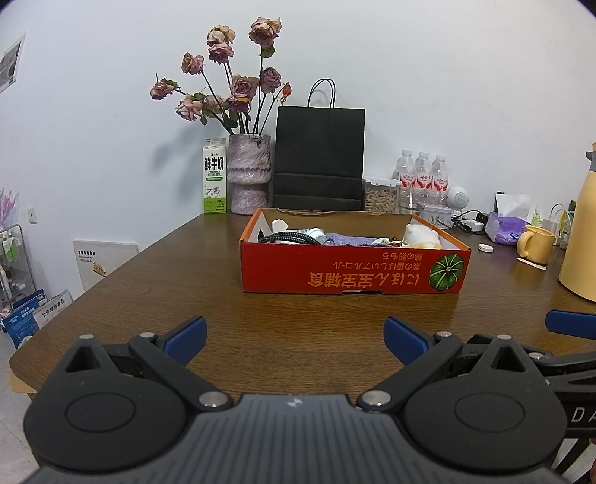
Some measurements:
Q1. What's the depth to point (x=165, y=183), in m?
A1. about 0.910m

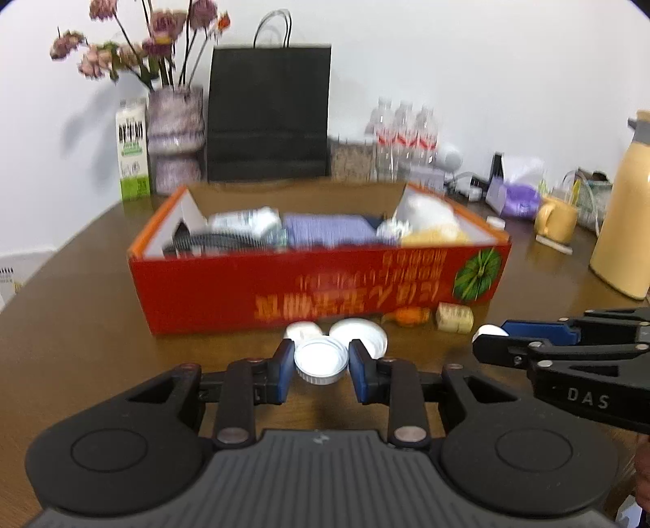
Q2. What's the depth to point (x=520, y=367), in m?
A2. about 0.139m

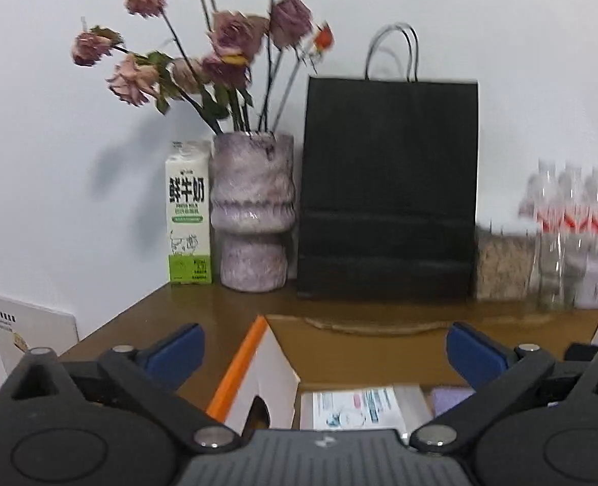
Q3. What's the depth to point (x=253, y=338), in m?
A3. about 0.271m

